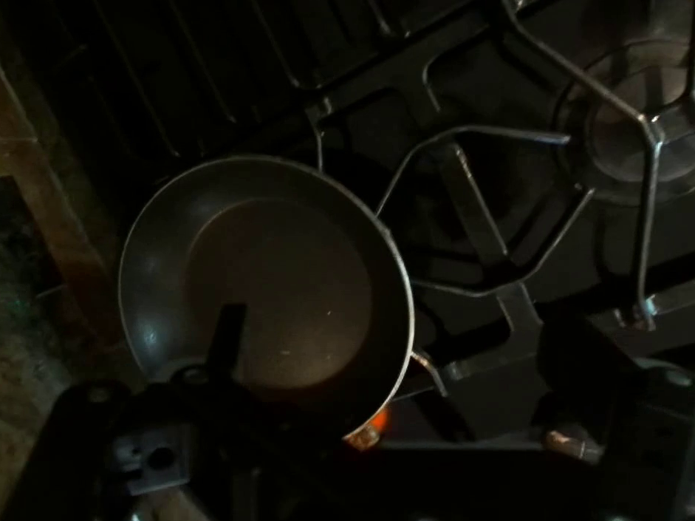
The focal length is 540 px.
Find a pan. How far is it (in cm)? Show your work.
Position in the image: (278, 281)
Edges: (124, 241), (414, 328)
Size in pixels = √((414 − 124)² + (328 − 241)²) = 303 px
Real size ≈ 20.2 cm
Distance = focal length × real size / size in pixels = 540 × 20.2 / 303 = 36.0 cm
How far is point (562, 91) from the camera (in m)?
0.34
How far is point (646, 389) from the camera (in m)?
0.11
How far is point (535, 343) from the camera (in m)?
0.37
